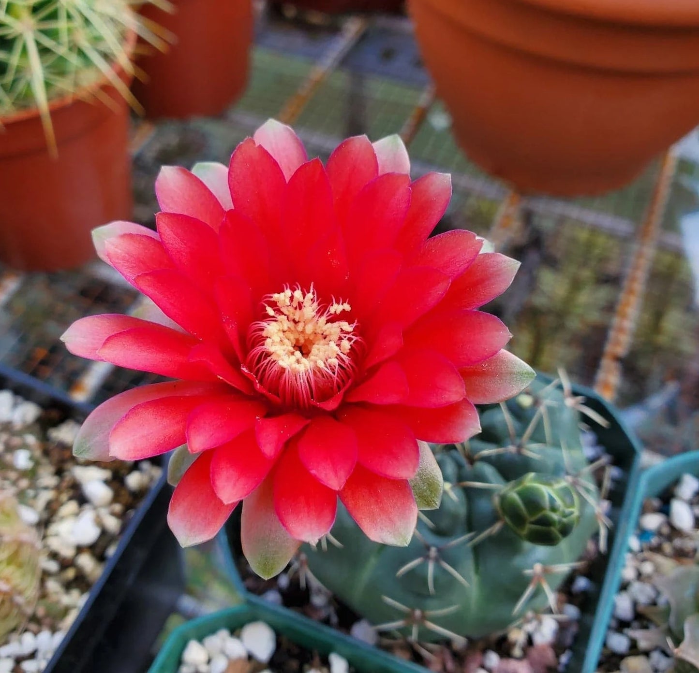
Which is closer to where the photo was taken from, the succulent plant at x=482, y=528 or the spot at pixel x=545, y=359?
The succulent plant at x=482, y=528
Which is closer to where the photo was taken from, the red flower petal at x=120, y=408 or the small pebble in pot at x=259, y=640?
The red flower petal
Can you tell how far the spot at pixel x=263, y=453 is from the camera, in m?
0.112 meters
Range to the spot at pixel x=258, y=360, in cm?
13.1 centimeters
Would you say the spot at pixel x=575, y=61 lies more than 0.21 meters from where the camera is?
No
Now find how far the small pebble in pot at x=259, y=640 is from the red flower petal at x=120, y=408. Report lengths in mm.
52 millimeters
